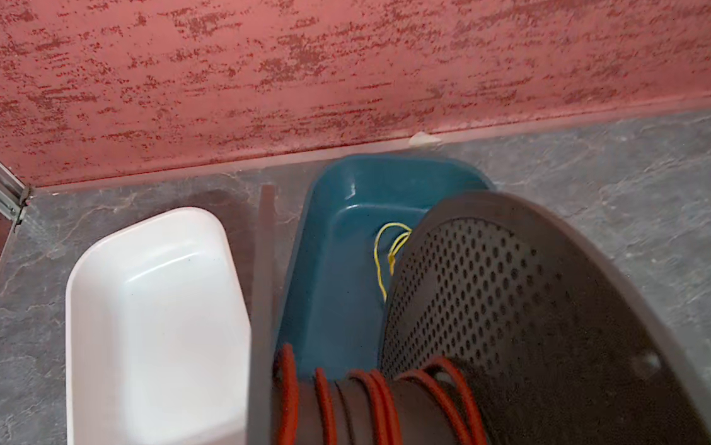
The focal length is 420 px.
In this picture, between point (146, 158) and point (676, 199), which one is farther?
point (146, 158)

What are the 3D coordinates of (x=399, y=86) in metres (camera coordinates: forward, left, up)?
(0.477, -0.040, 0.134)

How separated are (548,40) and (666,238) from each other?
196 mm

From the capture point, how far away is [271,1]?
380 mm

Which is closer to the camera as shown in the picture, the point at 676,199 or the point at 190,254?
the point at 190,254

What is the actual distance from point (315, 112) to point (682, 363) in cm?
44.7

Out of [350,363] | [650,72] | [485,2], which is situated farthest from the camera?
[650,72]

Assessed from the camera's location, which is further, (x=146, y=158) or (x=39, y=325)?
(x=146, y=158)

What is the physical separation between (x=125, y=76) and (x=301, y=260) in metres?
0.268

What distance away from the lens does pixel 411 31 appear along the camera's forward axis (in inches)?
16.79

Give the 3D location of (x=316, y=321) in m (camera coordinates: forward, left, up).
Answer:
(0.400, 0.040, -0.087)

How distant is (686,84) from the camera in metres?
0.535

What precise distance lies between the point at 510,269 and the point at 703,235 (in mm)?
412

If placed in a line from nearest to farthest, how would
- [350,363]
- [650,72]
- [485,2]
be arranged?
[350,363] → [485,2] → [650,72]

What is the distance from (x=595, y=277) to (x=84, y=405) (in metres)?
0.376

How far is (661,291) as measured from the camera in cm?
42.0

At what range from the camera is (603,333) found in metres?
0.091

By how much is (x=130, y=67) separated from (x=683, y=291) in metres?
0.536

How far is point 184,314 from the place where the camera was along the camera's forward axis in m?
0.407

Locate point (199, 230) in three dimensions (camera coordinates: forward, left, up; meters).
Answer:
(0.408, 0.159, -0.008)

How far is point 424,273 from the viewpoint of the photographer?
165mm

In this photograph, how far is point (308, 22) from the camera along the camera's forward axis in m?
0.402

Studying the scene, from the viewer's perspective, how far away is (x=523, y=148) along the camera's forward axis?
1.650 feet
